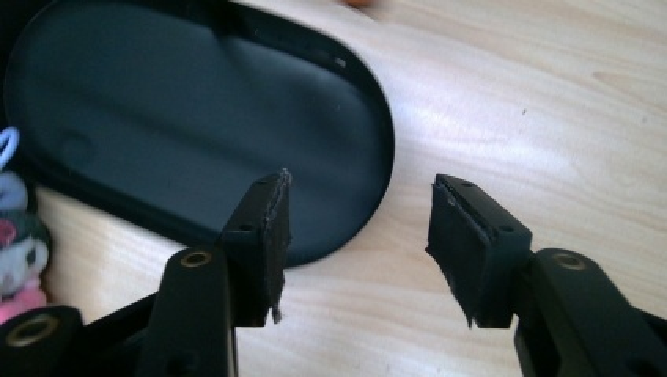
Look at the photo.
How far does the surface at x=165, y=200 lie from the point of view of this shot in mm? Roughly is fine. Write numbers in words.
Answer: Two hundred thirty-nine millimetres
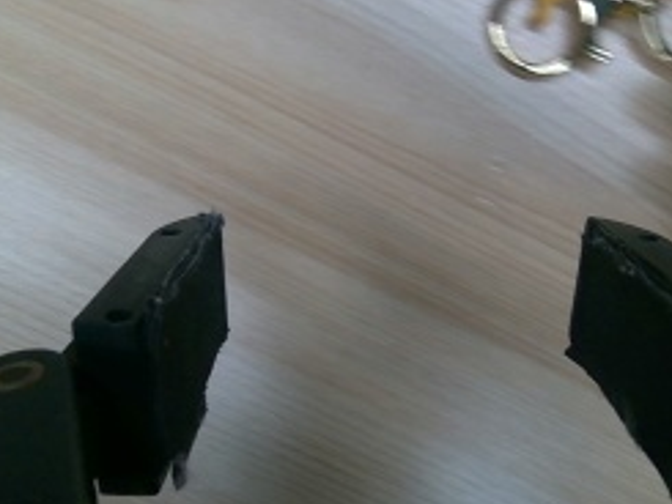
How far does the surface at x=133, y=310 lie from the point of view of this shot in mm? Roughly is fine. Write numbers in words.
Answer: Seventy millimetres
